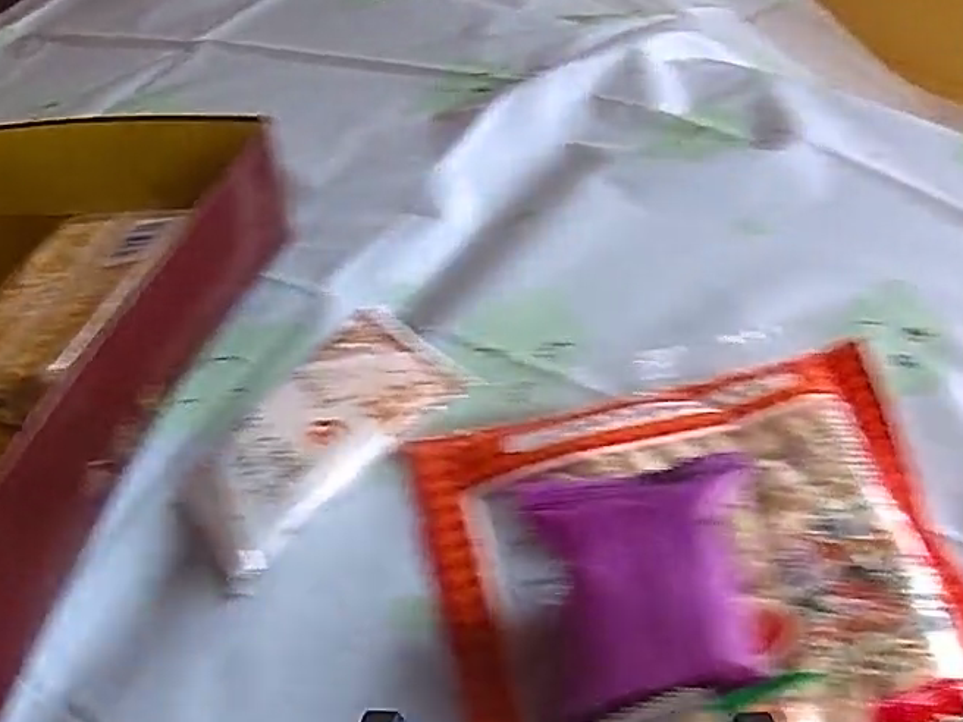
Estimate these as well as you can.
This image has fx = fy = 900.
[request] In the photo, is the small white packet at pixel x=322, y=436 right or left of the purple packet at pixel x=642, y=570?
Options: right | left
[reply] left
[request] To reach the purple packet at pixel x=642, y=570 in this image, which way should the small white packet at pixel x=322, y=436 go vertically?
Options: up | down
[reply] down
